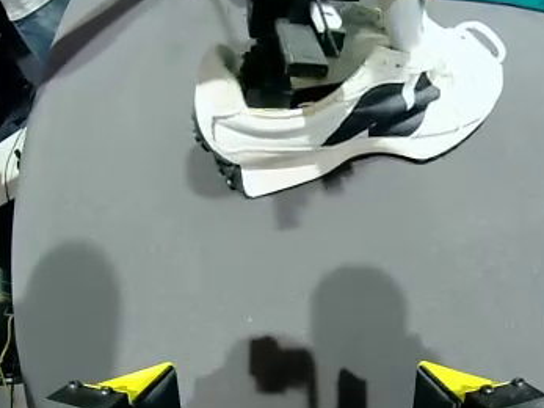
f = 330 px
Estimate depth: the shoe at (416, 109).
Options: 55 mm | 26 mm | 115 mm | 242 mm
242 mm
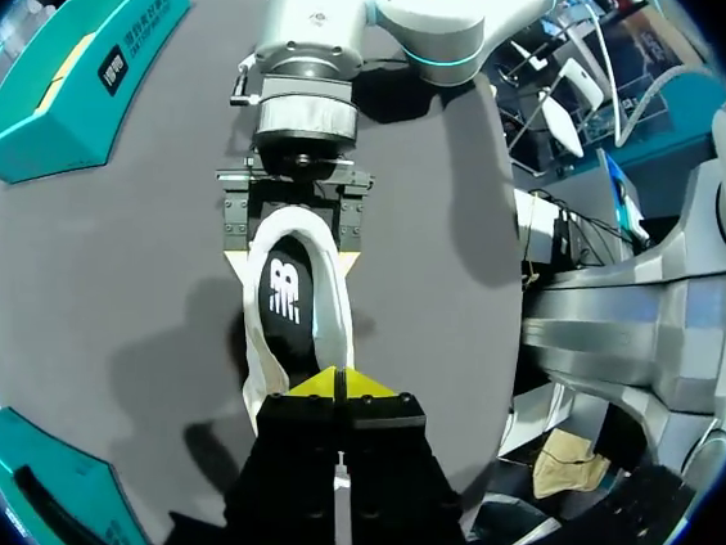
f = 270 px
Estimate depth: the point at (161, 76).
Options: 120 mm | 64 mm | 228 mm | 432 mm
228 mm
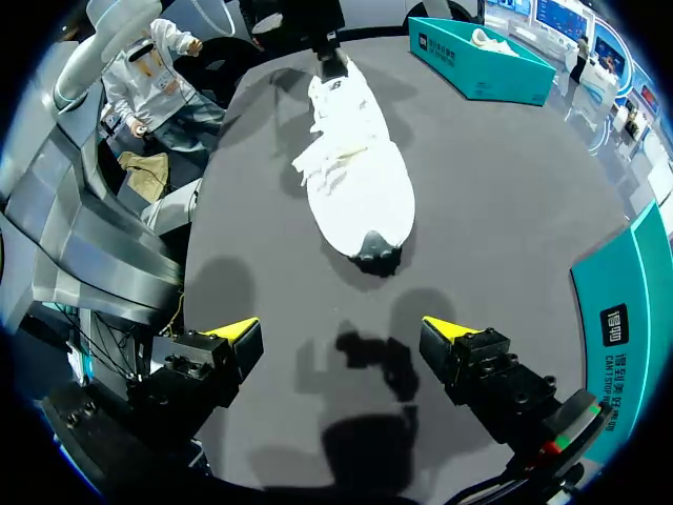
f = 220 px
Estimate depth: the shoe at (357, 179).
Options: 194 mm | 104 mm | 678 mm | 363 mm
194 mm
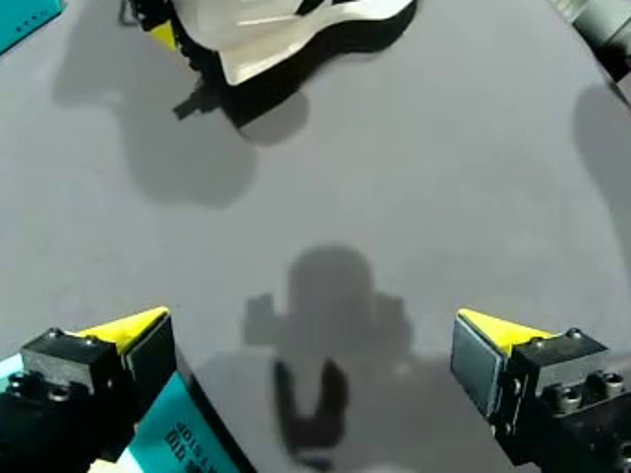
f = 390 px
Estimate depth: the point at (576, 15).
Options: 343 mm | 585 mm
585 mm
